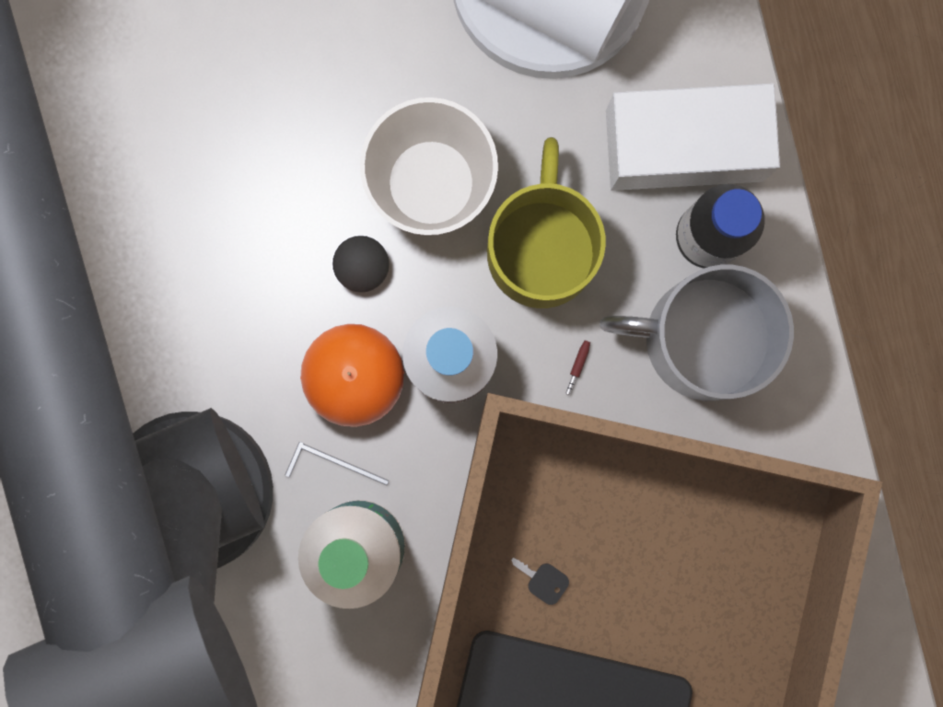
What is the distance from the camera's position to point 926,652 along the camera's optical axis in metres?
2.236

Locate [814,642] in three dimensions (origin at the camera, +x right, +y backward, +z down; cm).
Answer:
(22.9, -130.9, 19.3)

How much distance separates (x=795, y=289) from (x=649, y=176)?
14.8 centimetres

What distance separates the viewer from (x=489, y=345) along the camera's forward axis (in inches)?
50.28

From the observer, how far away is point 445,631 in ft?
4.110

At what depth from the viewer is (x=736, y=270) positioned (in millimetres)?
1289

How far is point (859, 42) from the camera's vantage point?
7.428 feet

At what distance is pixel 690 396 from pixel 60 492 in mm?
578

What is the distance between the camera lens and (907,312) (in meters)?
2.252

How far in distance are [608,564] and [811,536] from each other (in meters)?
0.144

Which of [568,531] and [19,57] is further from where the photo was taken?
[568,531]

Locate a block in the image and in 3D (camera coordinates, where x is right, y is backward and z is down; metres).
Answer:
(692, 136), at (0.148, -1.309, -0.145)

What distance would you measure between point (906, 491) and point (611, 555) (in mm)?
960

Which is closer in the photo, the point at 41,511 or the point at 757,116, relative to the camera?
the point at 41,511

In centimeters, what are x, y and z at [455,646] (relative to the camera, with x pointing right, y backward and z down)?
(-1.1, -136.9, 20.5)

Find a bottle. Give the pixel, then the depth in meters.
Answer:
[352, 554], 1.183 meters

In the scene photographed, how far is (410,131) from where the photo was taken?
1.348 meters

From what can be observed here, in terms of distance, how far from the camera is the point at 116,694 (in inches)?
34.30
